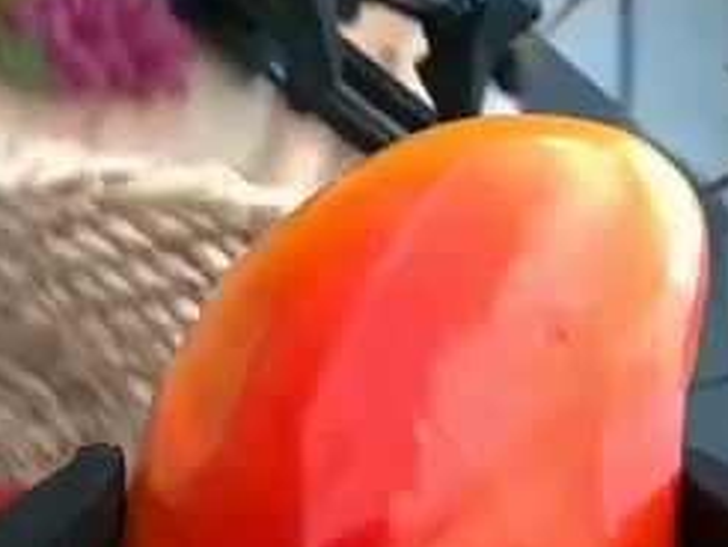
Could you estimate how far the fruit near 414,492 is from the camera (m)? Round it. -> 0.08
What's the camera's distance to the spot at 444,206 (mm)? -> 90
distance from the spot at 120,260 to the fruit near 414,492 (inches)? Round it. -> 13
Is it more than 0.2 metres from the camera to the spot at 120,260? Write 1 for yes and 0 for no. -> 1
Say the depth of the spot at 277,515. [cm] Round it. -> 8
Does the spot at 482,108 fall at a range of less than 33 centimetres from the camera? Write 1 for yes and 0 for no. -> 0
